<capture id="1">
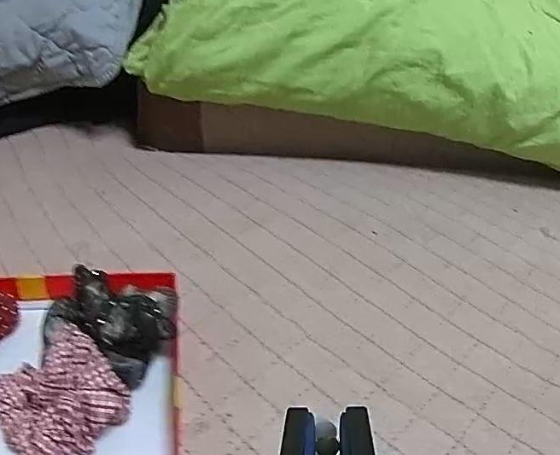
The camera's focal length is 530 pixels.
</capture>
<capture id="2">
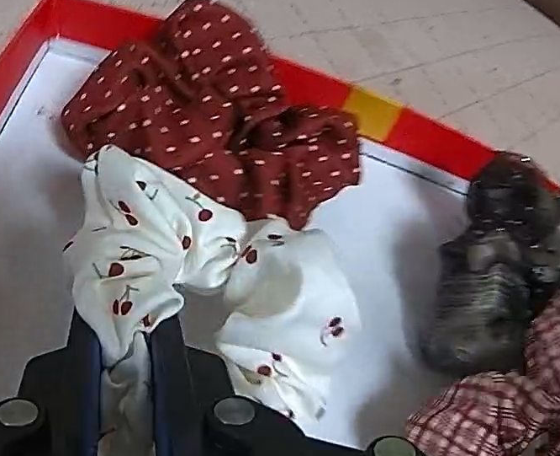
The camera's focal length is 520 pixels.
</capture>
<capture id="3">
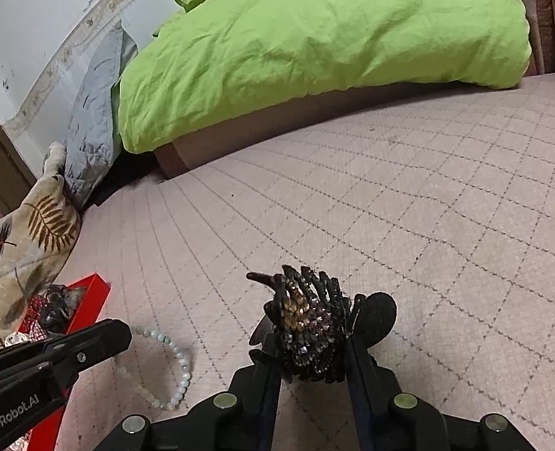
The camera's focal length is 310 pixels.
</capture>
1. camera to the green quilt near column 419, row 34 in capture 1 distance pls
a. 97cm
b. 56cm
b. 56cm
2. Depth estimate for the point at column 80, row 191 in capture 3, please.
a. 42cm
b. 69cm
b. 69cm
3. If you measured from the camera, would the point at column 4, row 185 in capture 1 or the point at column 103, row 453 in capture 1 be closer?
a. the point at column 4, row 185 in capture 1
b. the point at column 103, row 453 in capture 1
b. the point at column 103, row 453 in capture 1
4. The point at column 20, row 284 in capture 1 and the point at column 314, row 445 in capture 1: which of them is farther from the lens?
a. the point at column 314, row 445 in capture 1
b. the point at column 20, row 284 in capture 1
b. the point at column 20, row 284 in capture 1
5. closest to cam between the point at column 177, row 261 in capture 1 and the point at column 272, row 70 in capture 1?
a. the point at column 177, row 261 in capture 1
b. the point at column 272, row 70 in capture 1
a. the point at column 177, row 261 in capture 1
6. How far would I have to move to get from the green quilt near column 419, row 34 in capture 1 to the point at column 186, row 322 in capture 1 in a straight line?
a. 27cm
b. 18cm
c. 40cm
c. 40cm
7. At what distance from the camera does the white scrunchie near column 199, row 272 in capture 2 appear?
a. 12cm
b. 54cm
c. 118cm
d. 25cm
a. 12cm
